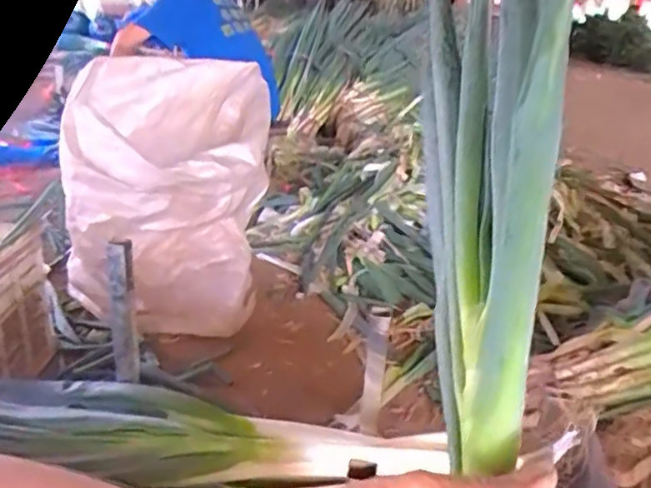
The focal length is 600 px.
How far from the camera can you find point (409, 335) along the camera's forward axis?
1.485 metres

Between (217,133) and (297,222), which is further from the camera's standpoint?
(297,222)

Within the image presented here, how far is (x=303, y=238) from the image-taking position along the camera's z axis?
1917mm

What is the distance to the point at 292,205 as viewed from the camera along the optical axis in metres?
2.103

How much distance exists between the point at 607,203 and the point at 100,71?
1511 mm

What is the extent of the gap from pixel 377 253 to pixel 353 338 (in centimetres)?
33.9

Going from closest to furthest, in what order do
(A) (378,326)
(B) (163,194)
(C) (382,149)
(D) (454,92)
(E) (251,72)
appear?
1. (D) (454,92)
2. (A) (378,326)
3. (B) (163,194)
4. (E) (251,72)
5. (C) (382,149)

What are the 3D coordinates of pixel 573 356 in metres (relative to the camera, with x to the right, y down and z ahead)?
(0.463, 0.211, 1.121)

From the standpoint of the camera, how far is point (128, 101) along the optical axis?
4.791 ft

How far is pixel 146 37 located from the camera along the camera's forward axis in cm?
209.5

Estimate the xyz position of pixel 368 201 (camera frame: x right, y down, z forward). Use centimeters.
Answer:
(13.0, -12.8, 182.6)

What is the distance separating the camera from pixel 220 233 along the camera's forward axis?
144.4 cm

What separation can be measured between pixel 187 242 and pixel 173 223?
71 millimetres

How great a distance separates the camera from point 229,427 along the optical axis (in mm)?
791

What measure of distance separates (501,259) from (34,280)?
1.195 meters

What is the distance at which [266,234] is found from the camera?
6.651 feet

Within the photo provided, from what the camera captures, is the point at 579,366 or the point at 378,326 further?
the point at 579,366

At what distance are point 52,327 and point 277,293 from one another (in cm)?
58.9

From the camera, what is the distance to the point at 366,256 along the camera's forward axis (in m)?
1.746

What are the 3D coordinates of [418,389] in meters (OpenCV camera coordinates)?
(0.196, 0.308, 1.269)

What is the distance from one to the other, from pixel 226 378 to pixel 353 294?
457 mm

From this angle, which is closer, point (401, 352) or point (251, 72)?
point (401, 352)

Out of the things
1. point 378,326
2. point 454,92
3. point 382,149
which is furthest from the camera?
point 382,149
